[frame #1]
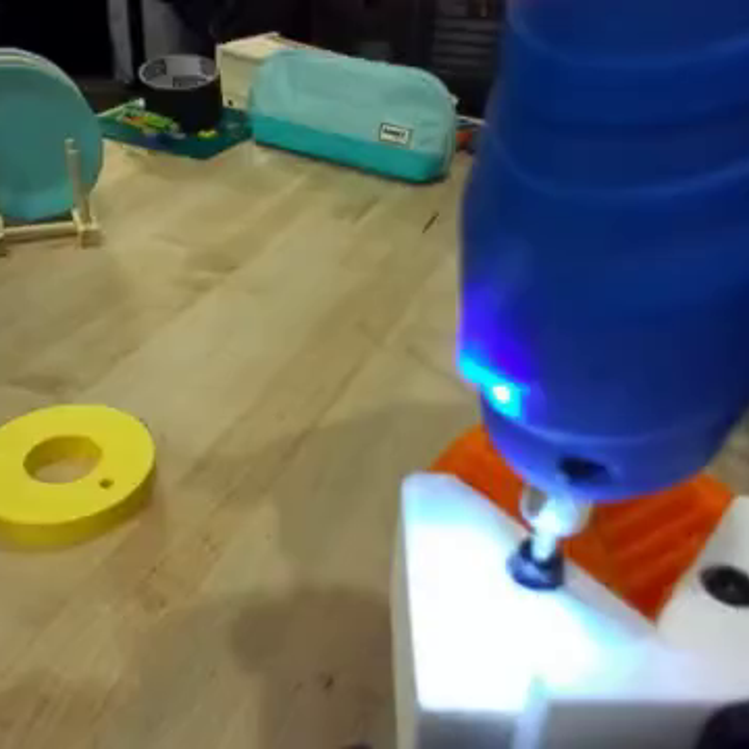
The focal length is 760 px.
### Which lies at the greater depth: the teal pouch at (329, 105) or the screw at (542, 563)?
The teal pouch

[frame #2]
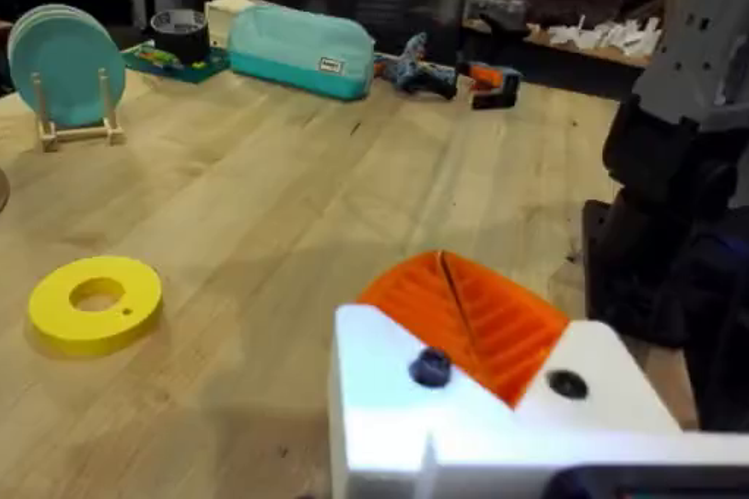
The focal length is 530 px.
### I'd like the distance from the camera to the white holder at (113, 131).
59.6 cm

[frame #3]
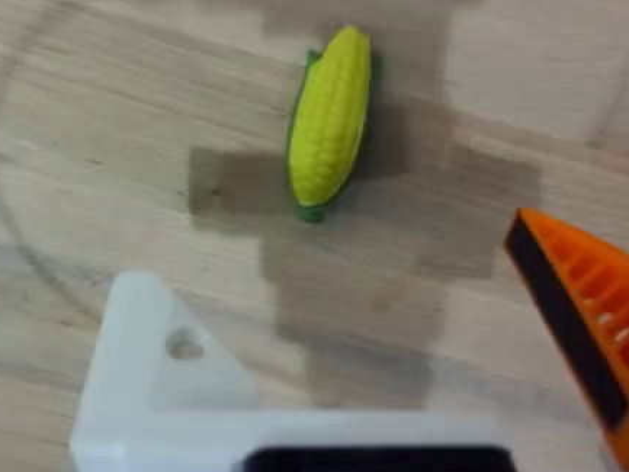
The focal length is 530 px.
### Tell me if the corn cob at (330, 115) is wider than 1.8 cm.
Yes

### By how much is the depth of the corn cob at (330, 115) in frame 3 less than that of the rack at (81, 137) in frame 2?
36.2 cm

